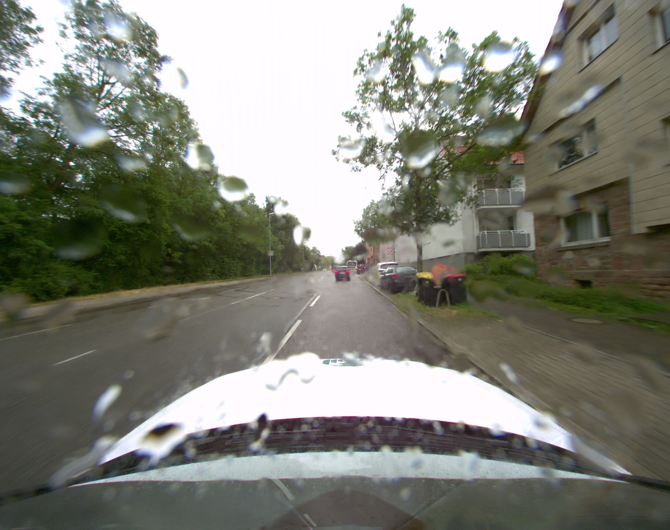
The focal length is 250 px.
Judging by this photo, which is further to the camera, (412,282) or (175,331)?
(412,282)

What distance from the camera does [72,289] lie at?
14.4m

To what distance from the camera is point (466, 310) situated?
7184 mm

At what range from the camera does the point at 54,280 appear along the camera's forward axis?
41.4ft

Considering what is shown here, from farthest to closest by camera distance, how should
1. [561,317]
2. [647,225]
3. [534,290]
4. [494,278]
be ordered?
1. [494,278]
2. [534,290]
3. [647,225]
4. [561,317]

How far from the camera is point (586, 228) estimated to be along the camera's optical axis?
8771mm

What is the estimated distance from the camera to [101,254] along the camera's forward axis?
16.8m

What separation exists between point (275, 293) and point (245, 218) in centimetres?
2462

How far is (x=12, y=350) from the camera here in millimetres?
4610

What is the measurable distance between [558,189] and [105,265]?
26.7m

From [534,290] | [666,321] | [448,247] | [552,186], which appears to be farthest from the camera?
[448,247]

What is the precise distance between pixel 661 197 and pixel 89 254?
24.9m

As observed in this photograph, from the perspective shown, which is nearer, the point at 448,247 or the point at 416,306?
the point at 416,306

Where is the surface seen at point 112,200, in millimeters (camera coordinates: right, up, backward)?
(-15653, 4254, -17300)

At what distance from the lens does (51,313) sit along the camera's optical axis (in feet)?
31.1

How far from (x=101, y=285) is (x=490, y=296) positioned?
23.9m

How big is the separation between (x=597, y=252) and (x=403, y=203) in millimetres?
6247

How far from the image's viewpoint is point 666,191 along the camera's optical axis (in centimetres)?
595

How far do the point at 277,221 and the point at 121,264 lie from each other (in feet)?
119

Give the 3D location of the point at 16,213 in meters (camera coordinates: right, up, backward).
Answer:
(-14.41, 2.19, -11.19)

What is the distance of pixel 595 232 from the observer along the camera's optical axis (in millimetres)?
8139

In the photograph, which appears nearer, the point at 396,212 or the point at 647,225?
the point at 647,225

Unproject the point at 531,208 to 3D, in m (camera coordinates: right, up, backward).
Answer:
(7.93, 2.22, -10.36)
